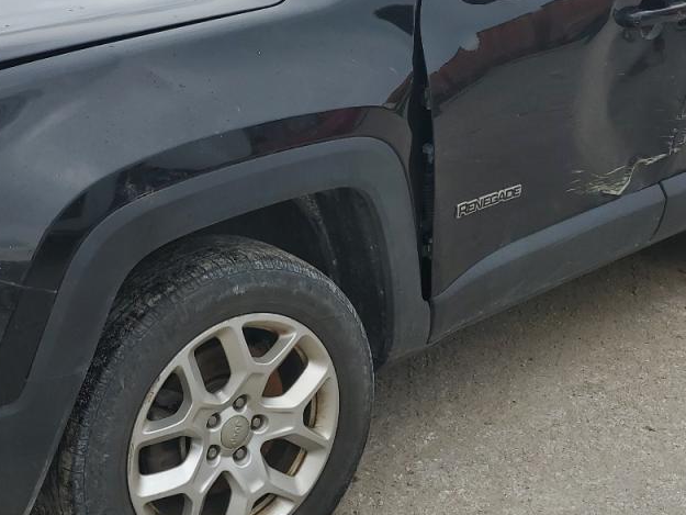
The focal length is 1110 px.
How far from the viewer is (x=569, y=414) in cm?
343

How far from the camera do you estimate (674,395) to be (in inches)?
141

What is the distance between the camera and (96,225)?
6.73 ft

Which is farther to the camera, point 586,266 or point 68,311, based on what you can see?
point 586,266

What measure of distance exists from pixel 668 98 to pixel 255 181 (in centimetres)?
160

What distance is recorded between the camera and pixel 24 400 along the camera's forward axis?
2.06 meters

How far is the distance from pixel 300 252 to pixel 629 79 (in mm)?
1139

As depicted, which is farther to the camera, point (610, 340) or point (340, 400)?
point (610, 340)

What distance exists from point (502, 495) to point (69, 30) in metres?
1.65

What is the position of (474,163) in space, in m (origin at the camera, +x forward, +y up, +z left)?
(2.78, 0.23, -0.32)

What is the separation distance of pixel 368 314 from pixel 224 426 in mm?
525

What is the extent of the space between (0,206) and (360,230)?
37.3 inches

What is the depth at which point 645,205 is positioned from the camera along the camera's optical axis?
135 inches

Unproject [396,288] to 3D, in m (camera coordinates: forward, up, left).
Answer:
(2.70, -0.07, -0.13)

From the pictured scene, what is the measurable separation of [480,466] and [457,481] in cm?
11

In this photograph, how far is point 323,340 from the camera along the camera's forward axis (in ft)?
8.26

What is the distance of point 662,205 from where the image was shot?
11.5 ft

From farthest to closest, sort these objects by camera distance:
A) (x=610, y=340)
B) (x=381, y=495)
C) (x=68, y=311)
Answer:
(x=610, y=340)
(x=381, y=495)
(x=68, y=311)

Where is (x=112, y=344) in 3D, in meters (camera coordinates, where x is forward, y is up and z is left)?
(2.18, -0.17, 0.45)

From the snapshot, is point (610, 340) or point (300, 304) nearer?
point (300, 304)

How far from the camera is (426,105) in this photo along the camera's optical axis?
2633 millimetres

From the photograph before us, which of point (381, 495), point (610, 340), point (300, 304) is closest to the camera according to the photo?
point (300, 304)

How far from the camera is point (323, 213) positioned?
265cm
